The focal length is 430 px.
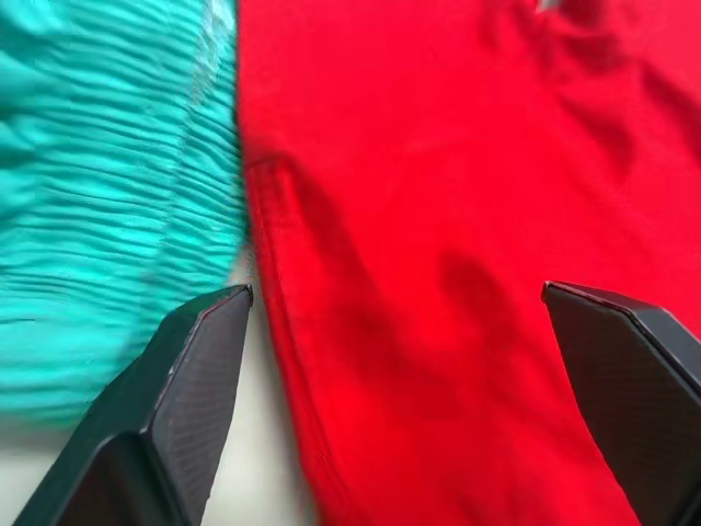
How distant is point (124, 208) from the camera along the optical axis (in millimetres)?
86

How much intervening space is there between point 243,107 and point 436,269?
0.217 ft

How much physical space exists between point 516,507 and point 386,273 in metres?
0.060

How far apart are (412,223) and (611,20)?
0.147 meters

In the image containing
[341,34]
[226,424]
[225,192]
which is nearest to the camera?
[226,424]

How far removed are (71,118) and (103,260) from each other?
27 mm

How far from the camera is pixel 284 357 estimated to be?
97 millimetres

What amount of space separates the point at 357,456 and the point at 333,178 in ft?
0.224

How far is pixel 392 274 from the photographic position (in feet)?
0.364

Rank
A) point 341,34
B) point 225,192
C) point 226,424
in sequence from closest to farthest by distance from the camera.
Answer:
point 226,424
point 225,192
point 341,34

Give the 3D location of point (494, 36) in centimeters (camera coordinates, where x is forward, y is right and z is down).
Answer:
(17.2, 5.8, -9.0)

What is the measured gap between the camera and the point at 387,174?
125 mm

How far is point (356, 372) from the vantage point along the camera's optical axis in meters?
0.100

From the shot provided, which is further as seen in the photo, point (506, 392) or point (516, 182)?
point (516, 182)

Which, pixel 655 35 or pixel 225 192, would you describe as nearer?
pixel 225 192

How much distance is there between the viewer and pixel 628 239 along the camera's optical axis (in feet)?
0.478

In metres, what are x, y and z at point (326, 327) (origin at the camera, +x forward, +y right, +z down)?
(0.102, -0.005, 0.015)

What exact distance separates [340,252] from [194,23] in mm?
60

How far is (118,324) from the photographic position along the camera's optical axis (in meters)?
0.082

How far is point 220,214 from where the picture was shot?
4.02 inches

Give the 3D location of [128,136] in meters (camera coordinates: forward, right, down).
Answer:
(0.087, -0.045, -0.025)

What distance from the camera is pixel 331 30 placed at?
13.4 cm

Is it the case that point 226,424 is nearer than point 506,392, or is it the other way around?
point 226,424
